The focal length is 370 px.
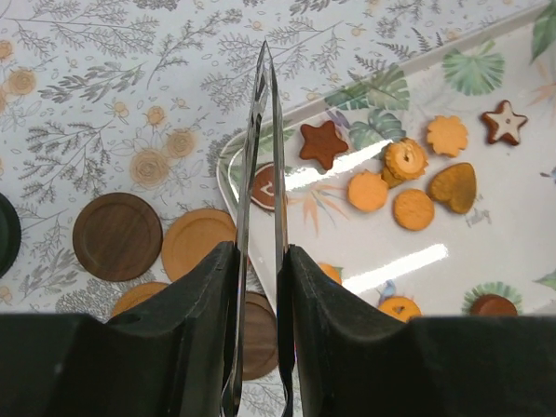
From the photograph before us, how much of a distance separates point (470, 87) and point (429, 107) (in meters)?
0.052

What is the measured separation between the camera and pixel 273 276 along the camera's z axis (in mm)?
371

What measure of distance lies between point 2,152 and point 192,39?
228 millimetres

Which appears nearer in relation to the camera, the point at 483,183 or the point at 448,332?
the point at 448,332

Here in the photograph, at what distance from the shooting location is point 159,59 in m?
0.378

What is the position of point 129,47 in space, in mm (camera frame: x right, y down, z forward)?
(-156, -170, 376)

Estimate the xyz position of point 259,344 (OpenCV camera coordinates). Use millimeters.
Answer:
(-19, 137, 367)

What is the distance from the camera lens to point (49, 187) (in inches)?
14.29

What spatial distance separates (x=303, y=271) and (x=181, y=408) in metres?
0.054

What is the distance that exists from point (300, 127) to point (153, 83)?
0.529ft

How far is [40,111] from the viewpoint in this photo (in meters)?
0.366

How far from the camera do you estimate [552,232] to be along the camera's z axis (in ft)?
1.303

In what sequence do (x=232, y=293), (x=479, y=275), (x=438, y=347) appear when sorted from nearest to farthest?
(x=438, y=347)
(x=232, y=293)
(x=479, y=275)

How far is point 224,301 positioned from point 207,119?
30.0 cm

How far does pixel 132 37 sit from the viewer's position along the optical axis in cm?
37.7

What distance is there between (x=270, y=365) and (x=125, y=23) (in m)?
0.386

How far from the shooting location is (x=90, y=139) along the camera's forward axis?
14.51 inches

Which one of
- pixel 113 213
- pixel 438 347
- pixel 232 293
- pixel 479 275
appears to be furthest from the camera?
pixel 479 275

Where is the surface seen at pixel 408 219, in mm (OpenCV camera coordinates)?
(132, 11, 376)

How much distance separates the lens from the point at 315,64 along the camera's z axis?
0.392 metres

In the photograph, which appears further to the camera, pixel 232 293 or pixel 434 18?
pixel 434 18

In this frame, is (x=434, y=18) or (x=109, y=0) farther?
(x=434, y=18)

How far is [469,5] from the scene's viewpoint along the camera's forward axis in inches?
16.13
